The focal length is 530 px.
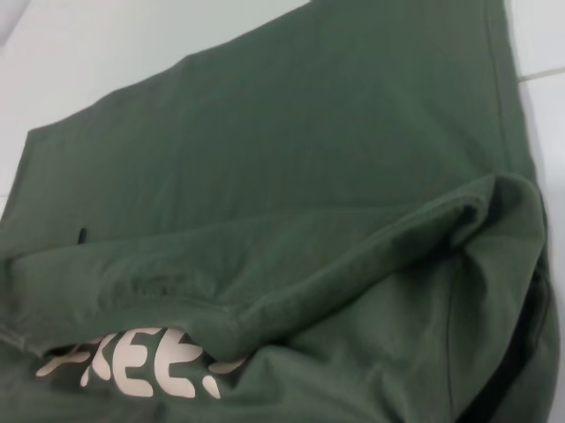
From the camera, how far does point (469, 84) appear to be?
0.347m

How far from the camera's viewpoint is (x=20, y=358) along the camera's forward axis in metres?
0.438

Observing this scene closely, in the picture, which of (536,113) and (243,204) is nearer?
(536,113)

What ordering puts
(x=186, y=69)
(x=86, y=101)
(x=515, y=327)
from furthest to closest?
1. (x=86, y=101)
2. (x=186, y=69)
3. (x=515, y=327)

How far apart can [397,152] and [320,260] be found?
87 mm

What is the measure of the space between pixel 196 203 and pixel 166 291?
0.077 meters

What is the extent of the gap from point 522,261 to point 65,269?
369mm

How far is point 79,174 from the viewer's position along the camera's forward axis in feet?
1.788

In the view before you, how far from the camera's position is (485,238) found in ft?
0.891

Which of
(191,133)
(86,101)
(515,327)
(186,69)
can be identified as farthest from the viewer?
(86,101)

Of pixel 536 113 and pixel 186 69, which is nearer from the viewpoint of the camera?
pixel 536 113

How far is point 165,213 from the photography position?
0.439 meters

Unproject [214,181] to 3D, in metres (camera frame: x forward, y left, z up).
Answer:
(0.428, 0.059, 0.025)

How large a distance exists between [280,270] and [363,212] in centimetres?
6.5

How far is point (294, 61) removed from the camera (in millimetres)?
459

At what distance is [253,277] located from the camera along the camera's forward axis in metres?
0.351

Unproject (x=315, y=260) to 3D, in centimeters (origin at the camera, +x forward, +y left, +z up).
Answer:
(33.5, -1.8, -2.9)

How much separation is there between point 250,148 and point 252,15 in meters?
0.181

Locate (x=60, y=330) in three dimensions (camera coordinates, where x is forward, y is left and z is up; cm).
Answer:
(42.7, 18.0, -9.3)

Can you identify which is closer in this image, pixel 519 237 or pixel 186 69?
pixel 519 237

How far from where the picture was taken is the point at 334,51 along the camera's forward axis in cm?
43.7

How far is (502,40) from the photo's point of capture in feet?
1.156

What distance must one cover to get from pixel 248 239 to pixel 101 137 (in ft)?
0.886
